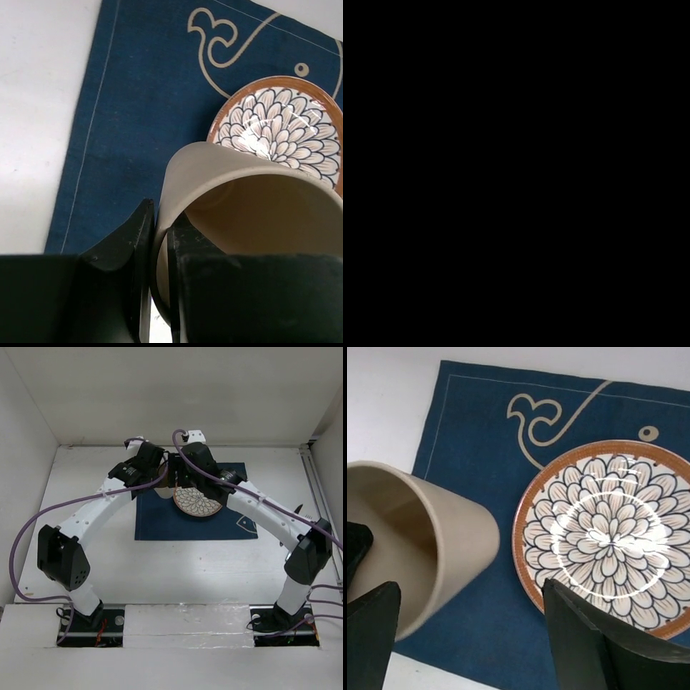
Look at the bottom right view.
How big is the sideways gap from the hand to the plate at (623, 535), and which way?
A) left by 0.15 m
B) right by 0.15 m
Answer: B)
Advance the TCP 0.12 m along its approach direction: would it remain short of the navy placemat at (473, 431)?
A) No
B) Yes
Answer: B)
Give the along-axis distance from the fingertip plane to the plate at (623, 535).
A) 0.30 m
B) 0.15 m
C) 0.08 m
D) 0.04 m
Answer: B)
